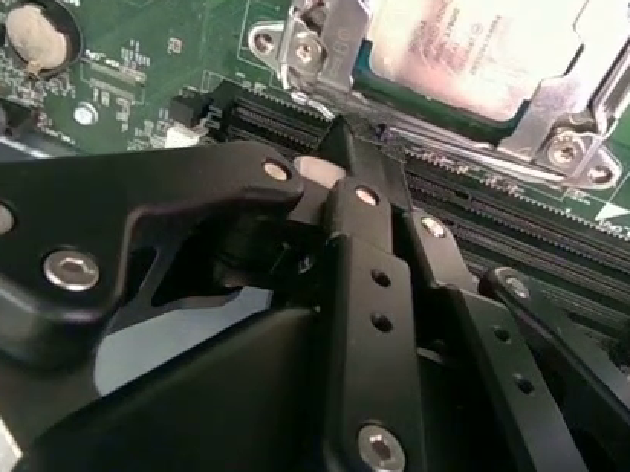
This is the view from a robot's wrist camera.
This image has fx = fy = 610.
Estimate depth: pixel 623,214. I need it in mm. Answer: 160 mm.
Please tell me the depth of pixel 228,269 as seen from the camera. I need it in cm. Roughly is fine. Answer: 11 cm.
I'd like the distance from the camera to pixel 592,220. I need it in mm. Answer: 164 mm.
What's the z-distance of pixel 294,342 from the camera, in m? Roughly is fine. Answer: 0.08 m.
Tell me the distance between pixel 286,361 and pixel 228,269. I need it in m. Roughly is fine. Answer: 0.03 m.
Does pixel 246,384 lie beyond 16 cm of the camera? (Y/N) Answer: N.
